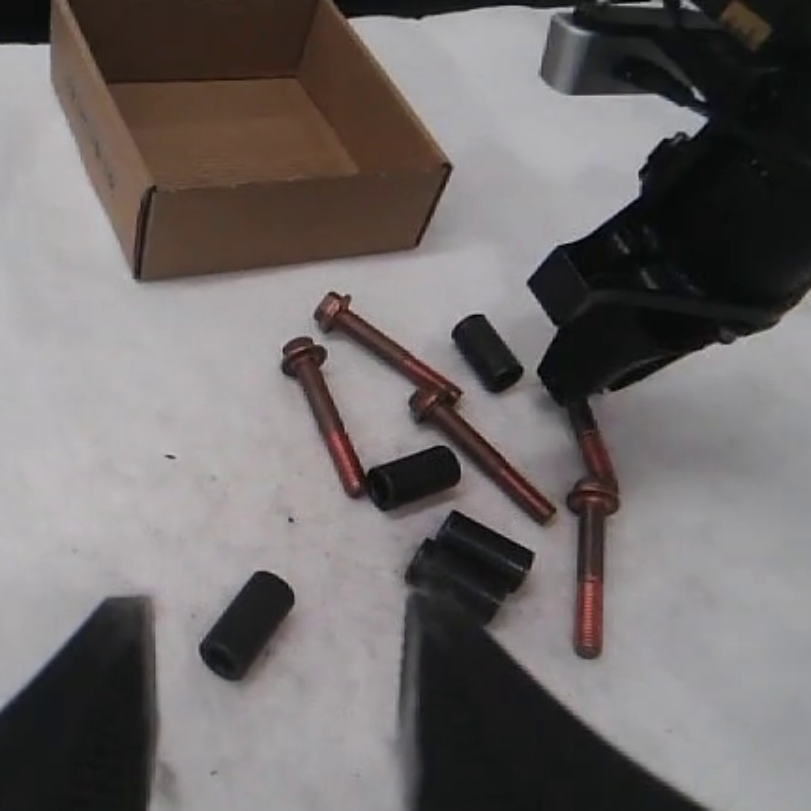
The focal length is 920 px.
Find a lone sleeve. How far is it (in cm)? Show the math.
Pixel: (246, 624)
Endpoints: (214, 671), (281, 579)
Size in pixels = sqrt((281 - 214)^2 + (671 - 579)^2) = 114 px
Actual size: about 3.8 cm
Depth = focal length * actual size / size in pixels = 920 * 3.8 / 114 = 30.7 cm
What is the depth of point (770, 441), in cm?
43.5
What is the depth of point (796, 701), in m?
0.347
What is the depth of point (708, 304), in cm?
31.8
